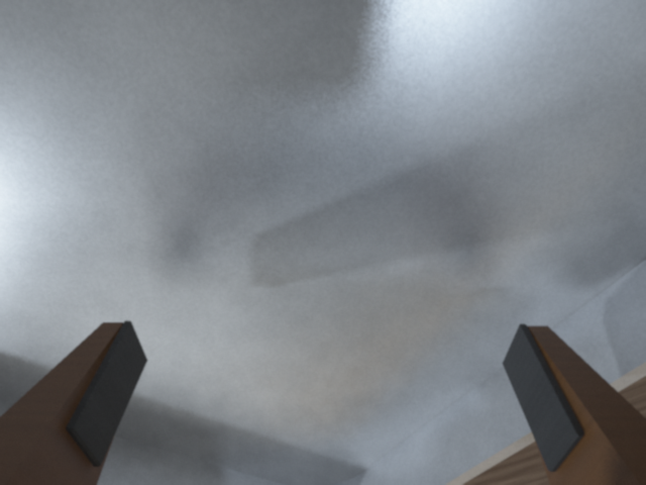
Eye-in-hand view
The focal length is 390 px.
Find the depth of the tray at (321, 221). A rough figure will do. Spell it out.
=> nine centimetres
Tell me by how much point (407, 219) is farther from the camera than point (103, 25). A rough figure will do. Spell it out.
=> two centimetres
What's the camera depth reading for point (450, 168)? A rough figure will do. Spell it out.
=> nine centimetres
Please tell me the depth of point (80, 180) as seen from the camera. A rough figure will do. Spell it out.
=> nine centimetres
